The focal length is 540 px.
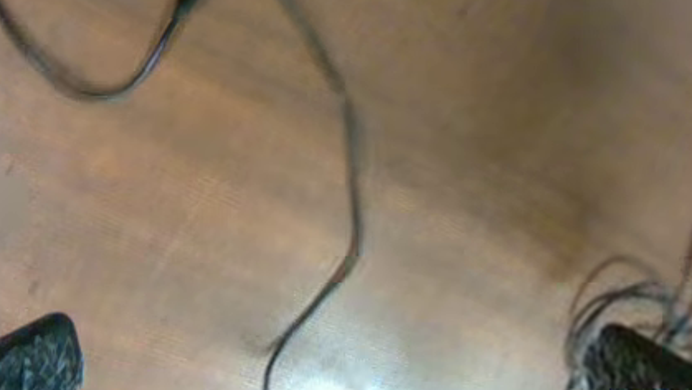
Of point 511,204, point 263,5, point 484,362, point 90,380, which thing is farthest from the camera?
point 484,362

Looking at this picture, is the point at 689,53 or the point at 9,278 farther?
the point at 689,53

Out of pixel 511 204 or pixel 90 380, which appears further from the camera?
pixel 511 204

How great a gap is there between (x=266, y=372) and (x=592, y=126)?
0.278 meters

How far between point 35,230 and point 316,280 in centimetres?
16.6

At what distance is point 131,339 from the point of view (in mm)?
331

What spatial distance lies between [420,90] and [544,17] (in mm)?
97

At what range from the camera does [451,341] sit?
38.9cm

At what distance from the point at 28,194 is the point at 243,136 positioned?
0.398 ft

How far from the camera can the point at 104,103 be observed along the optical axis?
0.958 ft

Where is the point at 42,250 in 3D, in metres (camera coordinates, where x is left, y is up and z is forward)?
(0.172, -0.031, 0.305)

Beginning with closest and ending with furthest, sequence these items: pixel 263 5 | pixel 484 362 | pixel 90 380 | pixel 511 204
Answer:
pixel 263 5 < pixel 90 380 < pixel 511 204 < pixel 484 362

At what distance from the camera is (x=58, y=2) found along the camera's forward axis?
0.273 metres

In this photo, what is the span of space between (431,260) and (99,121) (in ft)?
0.736

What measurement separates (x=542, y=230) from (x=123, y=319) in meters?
0.284

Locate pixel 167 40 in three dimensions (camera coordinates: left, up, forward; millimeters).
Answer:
(99, 85, 291)

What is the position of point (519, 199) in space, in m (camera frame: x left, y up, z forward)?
(-0.120, -0.003, 0.372)

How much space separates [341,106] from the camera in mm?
325

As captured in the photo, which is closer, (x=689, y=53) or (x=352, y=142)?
(x=352, y=142)

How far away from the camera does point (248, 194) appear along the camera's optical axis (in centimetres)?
32.5

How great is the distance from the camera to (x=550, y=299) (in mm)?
401

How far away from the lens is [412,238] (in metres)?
0.360

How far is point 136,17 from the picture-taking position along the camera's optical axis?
11.18 inches
